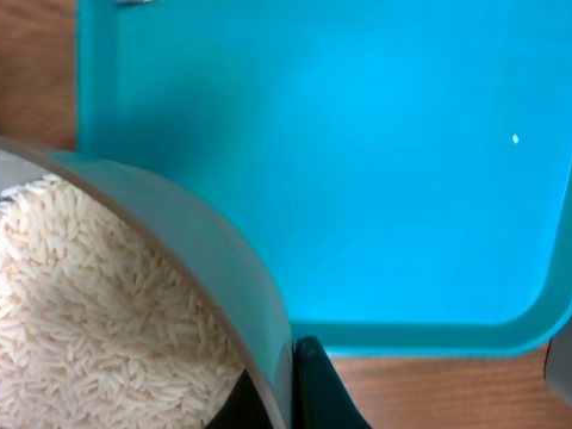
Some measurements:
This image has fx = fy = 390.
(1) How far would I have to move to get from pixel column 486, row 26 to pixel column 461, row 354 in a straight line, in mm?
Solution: 200 mm
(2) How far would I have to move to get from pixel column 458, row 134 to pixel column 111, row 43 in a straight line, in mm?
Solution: 200 mm
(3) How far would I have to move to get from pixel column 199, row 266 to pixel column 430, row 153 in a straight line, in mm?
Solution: 193 mm
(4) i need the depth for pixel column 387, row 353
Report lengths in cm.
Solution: 24 cm
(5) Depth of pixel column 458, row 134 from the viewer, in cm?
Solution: 23 cm
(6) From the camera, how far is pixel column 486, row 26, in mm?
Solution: 219 mm
